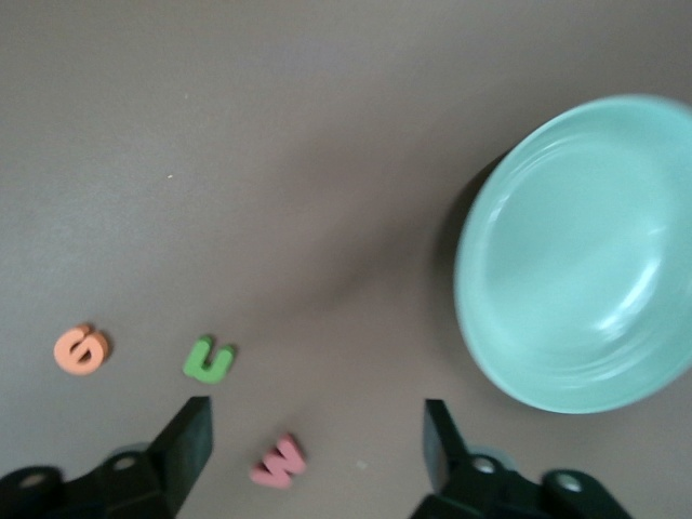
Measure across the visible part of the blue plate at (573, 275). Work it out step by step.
Actual size ≈ 19.4 cm
Opposite edges: (573, 108), (573, 412)
Apparent size = 412 - 108 = 304 px
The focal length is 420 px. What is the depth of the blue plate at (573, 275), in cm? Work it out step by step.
Depth = focal length · actual size / apparent size = 420 · 19.4 / 304 = 26.8 cm
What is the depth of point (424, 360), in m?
0.28
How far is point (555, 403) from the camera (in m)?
0.28
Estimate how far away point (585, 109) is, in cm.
23.5
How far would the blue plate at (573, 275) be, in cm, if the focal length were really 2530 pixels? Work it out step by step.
Depth = focal length · actual size / apparent size = 2530 · 19.4 / 304 = 161.5 cm
